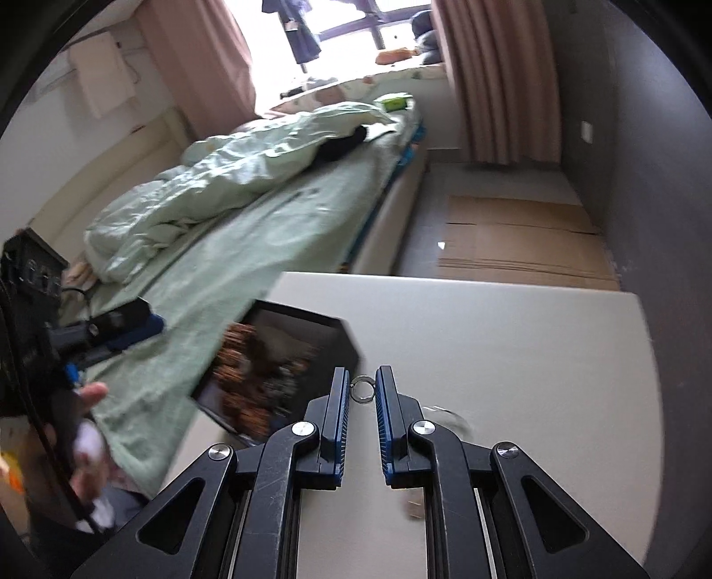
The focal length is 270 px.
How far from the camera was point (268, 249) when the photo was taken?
428 mm

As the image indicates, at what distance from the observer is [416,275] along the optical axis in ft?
3.03

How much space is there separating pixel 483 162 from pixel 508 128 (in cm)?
30.6

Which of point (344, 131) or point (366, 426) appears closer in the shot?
point (366, 426)

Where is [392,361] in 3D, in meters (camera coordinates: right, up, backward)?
(0.029, -0.048, -0.230)

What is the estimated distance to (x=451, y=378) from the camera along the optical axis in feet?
0.67

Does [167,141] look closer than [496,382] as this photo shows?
No

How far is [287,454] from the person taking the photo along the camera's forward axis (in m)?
0.07

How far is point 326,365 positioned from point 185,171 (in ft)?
4.71

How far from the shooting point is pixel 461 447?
6.9cm

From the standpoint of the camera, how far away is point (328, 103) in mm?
1362

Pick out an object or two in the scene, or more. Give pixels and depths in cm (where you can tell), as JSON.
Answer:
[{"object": "black box", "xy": [343, 339], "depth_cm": 20.5}, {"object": "small plain ring", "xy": [363, 392]}]

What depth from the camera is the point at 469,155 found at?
1.27 meters

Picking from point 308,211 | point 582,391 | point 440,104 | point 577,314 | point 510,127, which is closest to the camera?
point 582,391

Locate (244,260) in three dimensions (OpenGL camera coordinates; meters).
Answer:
(-0.192, 0.076, -0.424)

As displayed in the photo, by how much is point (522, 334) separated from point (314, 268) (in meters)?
0.33

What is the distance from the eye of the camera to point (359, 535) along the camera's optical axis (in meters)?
0.14

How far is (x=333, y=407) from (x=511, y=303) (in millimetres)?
207
